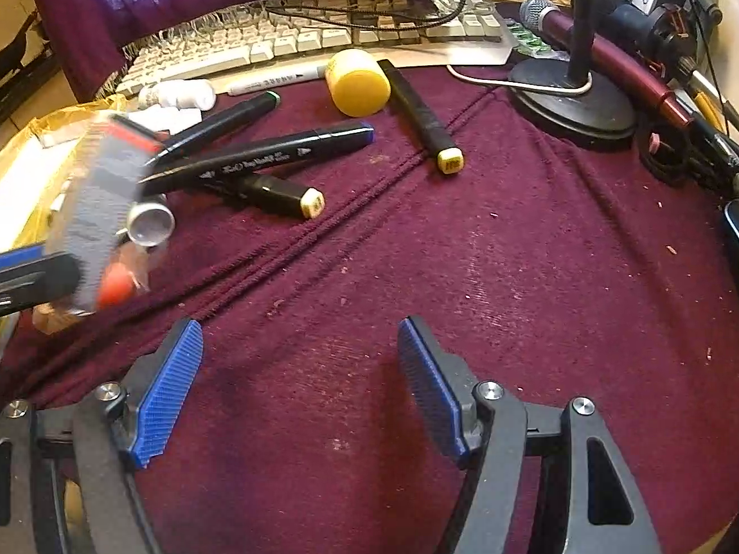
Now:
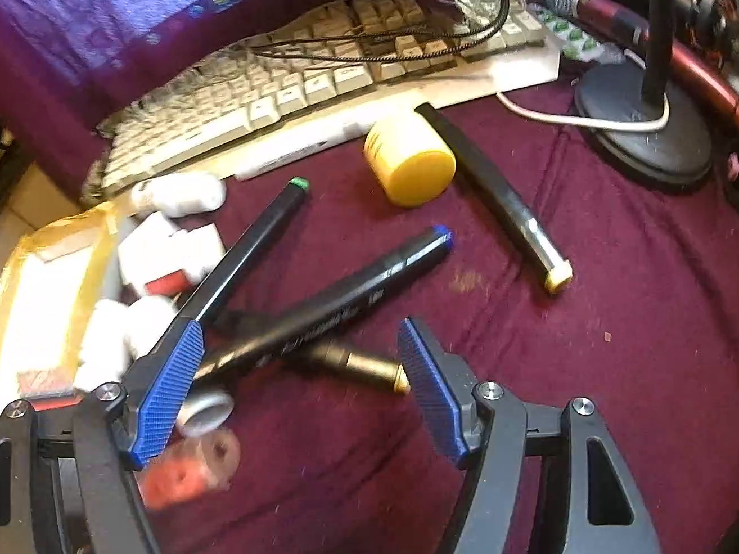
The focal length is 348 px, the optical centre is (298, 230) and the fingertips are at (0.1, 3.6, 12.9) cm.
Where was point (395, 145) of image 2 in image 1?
[344, 65]
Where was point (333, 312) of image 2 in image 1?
[267, 152]
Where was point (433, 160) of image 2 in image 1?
[370, 79]
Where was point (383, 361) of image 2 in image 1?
[297, 190]
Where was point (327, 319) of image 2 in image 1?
[261, 156]
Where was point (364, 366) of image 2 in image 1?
[282, 191]
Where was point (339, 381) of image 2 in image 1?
[263, 209]
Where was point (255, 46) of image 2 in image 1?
[269, 6]
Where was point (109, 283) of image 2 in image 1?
[99, 150]
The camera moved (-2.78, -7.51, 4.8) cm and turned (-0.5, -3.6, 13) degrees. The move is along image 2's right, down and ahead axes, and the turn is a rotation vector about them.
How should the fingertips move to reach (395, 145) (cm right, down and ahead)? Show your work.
Match in image 1: (344, 65)
Lens distortion: too large to triangulate
Depth by eye: about 15.6 cm
Right of the camera: about 4.6 cm
Down from the camera: about -4.0 cm
From the fingertips = (right, down, depth) - fingertips = (4.6, -4.0, 15.6) - (0.1, 3.6, 12.9) = (4.5, -7.6, 2.7) cm
Would closing now pinch that exact spot? no
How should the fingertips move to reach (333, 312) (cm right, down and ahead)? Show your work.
Match in image 1: (267, 152)
Lens distortion: small
Corrected for the turn = (267, 152) rotated by (0.5, 3.6, -13) degrees = (272, 156)
Parallax in y = 156 - 312 = -156 px
Pixels from centre = 156 - 230 = -74 px
Depth = (focal length * move down - pixels from centre * move ahead) / parallax = (348 * (-7.51) - (-74) * 4.8) / (-156) = (-2613.48 - (-355.2)) / (-156) = -2258.28 / (-156) = 14.5 cm
Right of the camera = (x - centre x) * depth / focal length = (333 - 298) * 14.5 / 348 = 1.5 cm
Down from the camera = (y - centre y) * depth / focal length = (312 - 230) * 14.5 / 348 = 3.4 cm
From the fingertips = (right, down, depth) - fingertips = (1.5, 3.4, 14.5) - (0.1, 3.6, 12.9) = (1.4, -0.2, 1.6) cm
Would closing now pinch that exact spot? no
